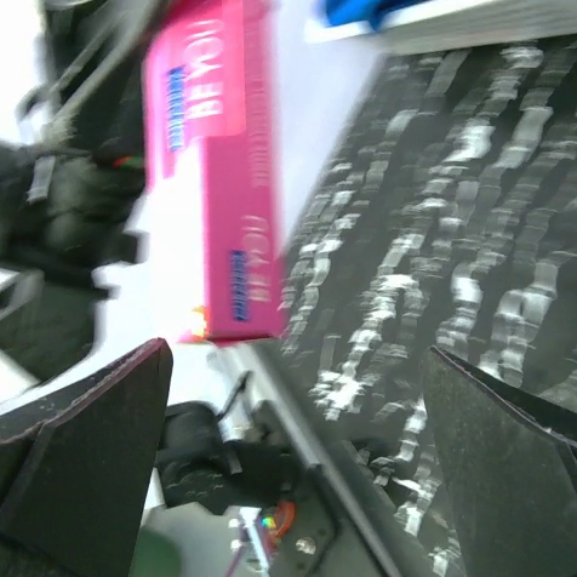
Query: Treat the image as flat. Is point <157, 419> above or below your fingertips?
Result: Below.
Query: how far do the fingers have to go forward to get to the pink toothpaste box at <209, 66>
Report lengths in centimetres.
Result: About 8 centimetres.
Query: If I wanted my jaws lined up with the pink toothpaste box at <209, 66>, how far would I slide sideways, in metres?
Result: 0.03 metres to the left.
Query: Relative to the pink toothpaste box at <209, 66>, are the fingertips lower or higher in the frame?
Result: Lower.
